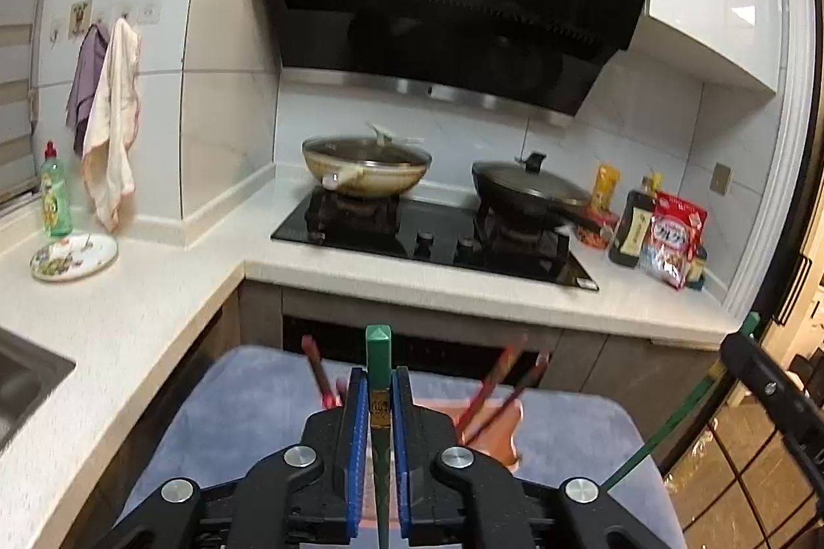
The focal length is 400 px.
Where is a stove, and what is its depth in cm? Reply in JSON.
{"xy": [404, 229], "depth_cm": 99.3}
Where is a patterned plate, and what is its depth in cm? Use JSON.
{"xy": [78, 255], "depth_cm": 64.4}
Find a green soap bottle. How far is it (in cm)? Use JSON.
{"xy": [53, 175], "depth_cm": 66.3}
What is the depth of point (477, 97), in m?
1.059
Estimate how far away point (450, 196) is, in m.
1.245
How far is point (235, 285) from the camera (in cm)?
73.2
